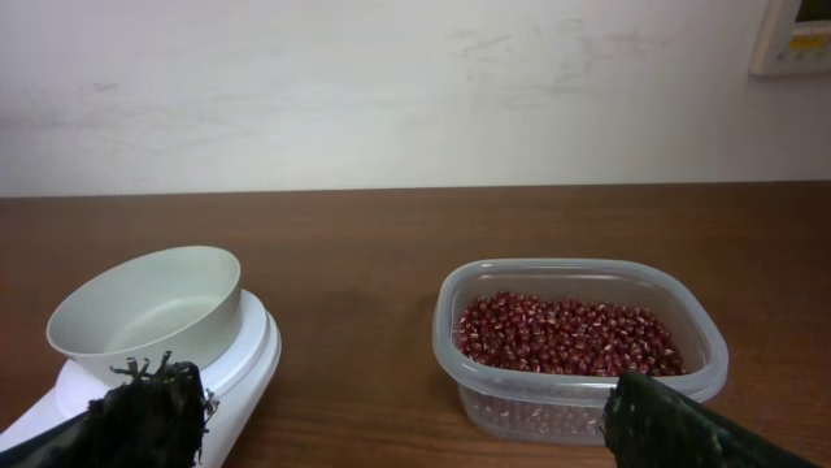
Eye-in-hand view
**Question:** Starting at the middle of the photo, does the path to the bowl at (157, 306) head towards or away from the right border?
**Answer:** away from

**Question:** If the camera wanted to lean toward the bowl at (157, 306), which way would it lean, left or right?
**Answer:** left

